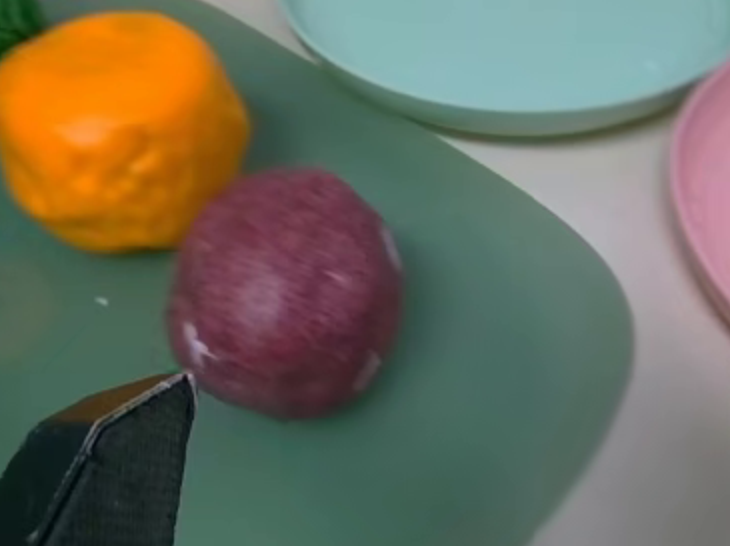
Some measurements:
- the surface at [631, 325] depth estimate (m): 0.230
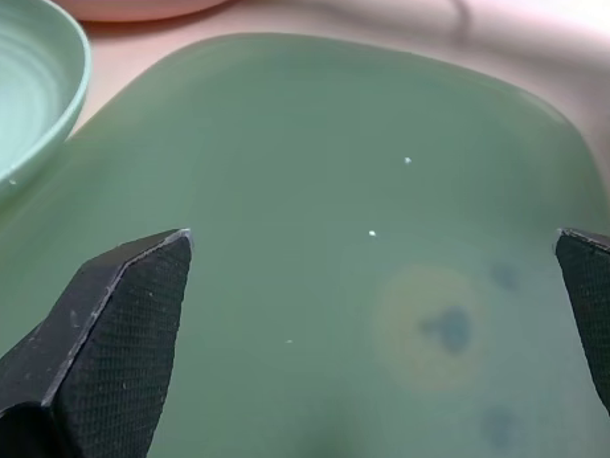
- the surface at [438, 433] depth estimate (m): 0.145
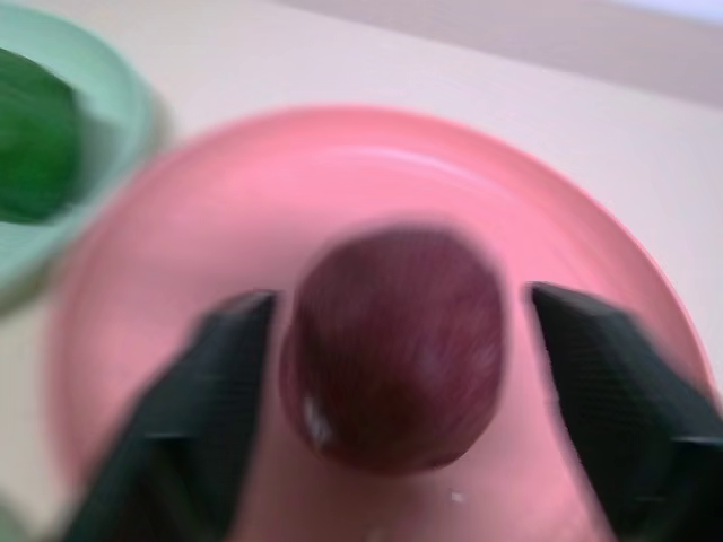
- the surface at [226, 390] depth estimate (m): 0.070
